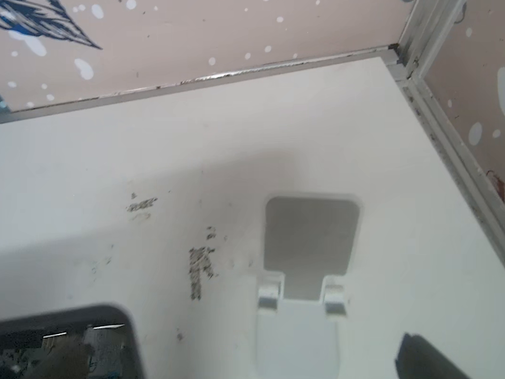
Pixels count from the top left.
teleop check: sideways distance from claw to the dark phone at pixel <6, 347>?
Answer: Best guess: 3.8in left.
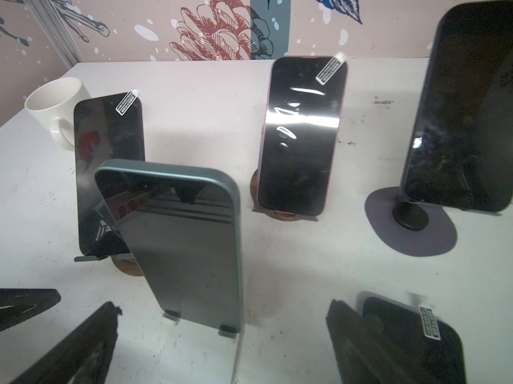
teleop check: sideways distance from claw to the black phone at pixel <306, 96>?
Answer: Best guess: 3.2in right.
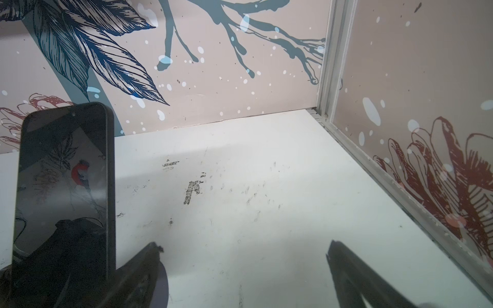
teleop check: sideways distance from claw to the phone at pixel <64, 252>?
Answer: Best guess: 5.0in left.
